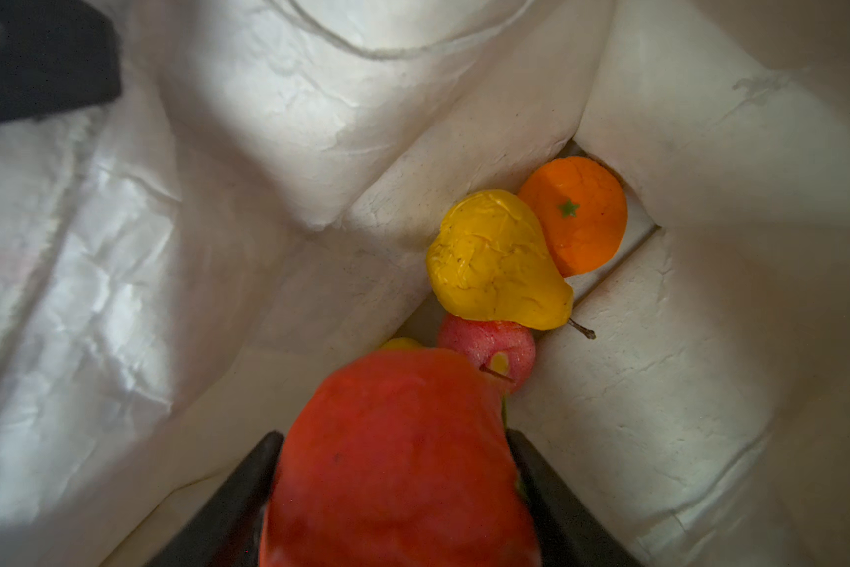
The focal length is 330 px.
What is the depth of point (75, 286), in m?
0.08
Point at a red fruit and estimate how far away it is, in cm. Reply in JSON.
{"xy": [394, 489], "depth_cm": 6.6}
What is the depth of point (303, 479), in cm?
7.1
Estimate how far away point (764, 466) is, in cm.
13.9
